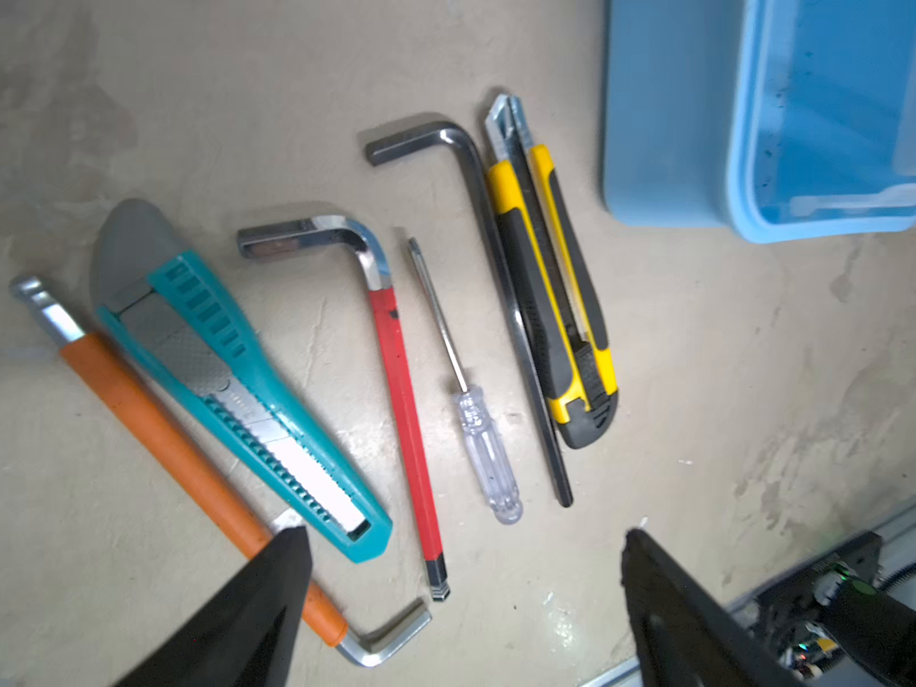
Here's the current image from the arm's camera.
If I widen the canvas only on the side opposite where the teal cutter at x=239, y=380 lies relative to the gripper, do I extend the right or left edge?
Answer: right
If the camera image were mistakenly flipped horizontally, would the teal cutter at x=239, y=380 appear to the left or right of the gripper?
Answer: right
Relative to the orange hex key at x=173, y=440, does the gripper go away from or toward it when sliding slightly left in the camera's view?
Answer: toward
